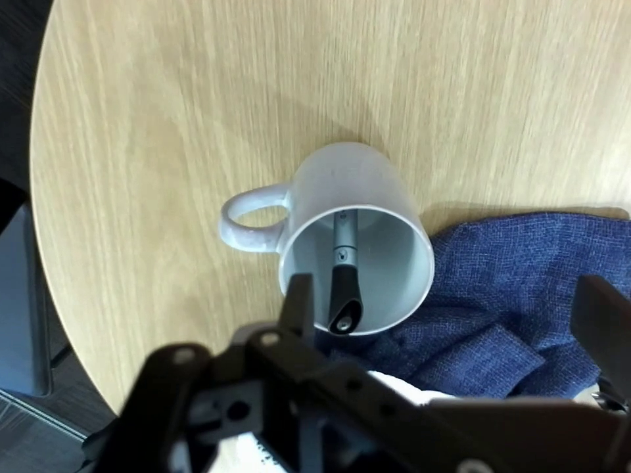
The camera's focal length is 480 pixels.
Checking: how far is the pen near (345,276) from my camera right now? Answer in a sentence. The depth at the pen near (345,276) is 286 mm.
How far does the spot at (543,140) lie from the point of view of this shot? Answer in a sentence. The range from the camera to the spot at (543,140) is 363 mm.
Estimate the true distance between the spot at (30,234) and the pen near (345,276). Answer in a sentence. The vector from the spot at (30,234) to the pen near (345,276) has a length of 550 mm.
Under 300 mm from the camera, the spot at (165,312)? No
Camera distance of the spot at (30,234)? Answer in a sentence. The spot at (30,234) lies at roughly 669 mm from the camera.
